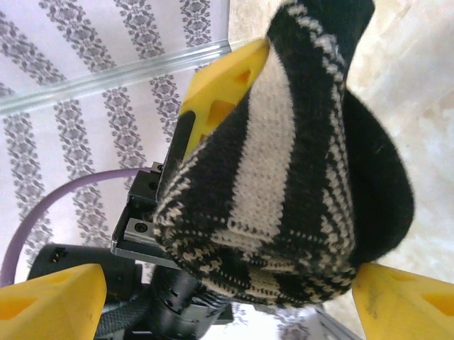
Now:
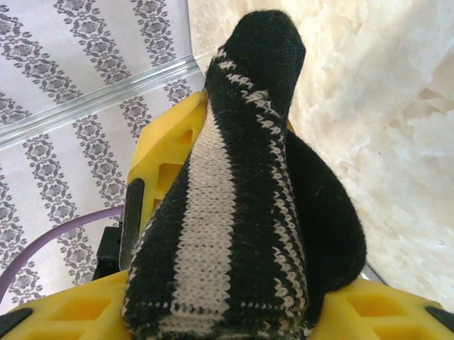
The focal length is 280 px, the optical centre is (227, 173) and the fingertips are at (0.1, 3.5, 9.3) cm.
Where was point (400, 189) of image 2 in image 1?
[423, 185]
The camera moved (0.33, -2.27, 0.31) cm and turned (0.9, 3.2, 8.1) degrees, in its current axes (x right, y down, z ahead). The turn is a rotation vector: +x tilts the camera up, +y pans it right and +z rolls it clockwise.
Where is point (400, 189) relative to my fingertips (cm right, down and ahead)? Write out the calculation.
Same point in image 1: (423, 185)
Lens distortion: small
Without the rotation = (423, 185) rotated by (-0.9, -3.2, -8.1) degrees = (401, 163)
Parallax in y = 163 − 189 = -26 px
Pixels from centre = 163 − 173 = -10 px
Depth = (focal length × move down − pixels from centre × move ahead) ÷ parallax = (280 × (-2.27) − (-10) × 0.31) ÷ (-26) = (-635.6 − (-3.1)) ÷ (-26) = -632.5 ÷ (-26) = 24.3 cm
Right of the camera ≈ 15.2 cm
Down from the camera ≈ 1.4 cm
From the fingertips = (right, down, depth) − fingertips = (15.2, 1.4, 24.3) − (0.1, 3.5, 9.3) = (15.1, -2.1, 15.0) cm
Is that point where the fingertips would close? no
